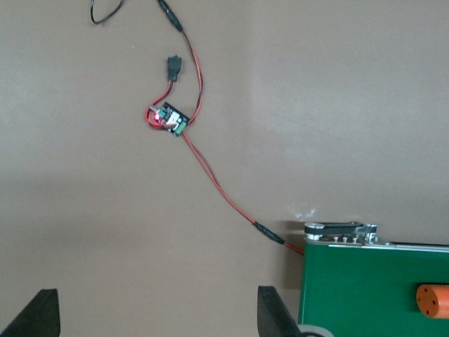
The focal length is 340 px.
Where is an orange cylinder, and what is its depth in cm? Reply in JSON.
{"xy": [438, 301], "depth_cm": 46.2}
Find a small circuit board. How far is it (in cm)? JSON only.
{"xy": [174, 119], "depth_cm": 53.5}
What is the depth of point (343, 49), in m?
0.539
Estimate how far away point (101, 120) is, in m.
0.547
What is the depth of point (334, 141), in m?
0.551
